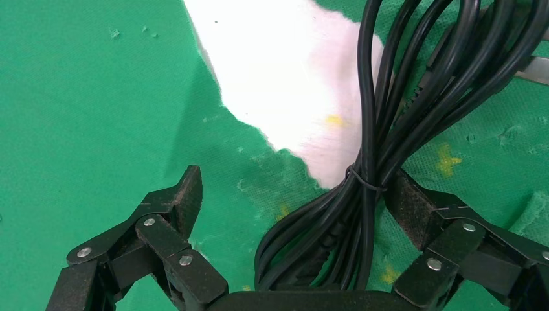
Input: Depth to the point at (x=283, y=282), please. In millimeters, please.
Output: 166 mm from the camera.
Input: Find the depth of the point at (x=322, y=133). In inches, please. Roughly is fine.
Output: Somewhere near 6 in.
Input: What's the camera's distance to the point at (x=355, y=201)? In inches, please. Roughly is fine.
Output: Estimated at 6 in.
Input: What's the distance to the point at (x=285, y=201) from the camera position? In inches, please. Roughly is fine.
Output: The point at (x=285, y=201) sits about 7 in away.
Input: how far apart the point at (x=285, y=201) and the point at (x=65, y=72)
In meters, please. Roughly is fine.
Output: My estimate is 0.18 m.
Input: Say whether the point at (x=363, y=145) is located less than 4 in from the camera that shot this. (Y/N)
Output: N
